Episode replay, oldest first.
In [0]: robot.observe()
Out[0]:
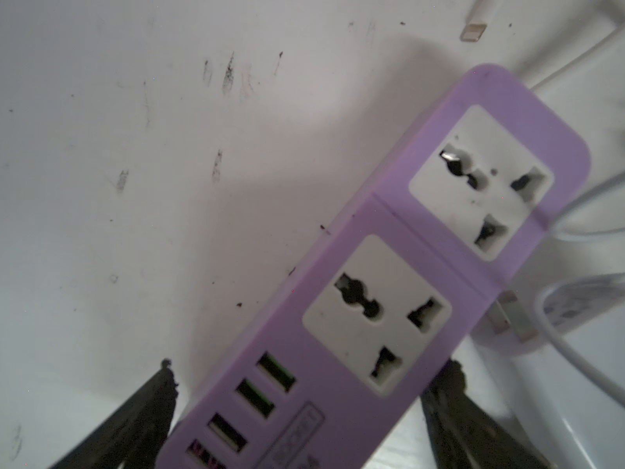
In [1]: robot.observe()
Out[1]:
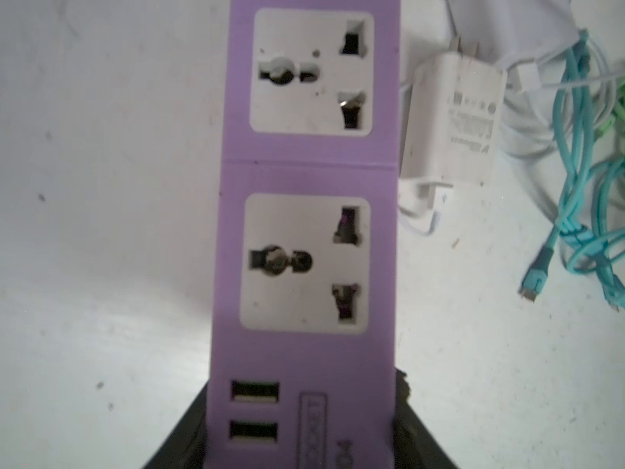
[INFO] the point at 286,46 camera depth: 6.8 cm
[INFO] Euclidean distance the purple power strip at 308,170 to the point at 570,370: 28.6 cm
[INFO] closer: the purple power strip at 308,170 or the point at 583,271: the purple power strip at 308,170
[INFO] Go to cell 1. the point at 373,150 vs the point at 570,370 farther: the point at 570,370
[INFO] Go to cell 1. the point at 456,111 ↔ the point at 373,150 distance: 9.9 cm
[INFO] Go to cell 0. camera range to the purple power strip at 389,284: 8.2 cm
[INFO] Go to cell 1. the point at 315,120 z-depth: 6.7 cm
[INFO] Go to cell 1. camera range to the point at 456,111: 13.8 cm
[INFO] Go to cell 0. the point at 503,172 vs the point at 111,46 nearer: the point at 503,172
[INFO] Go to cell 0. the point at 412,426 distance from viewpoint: 11.3 cm
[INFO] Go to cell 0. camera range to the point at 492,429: 7.1 cm
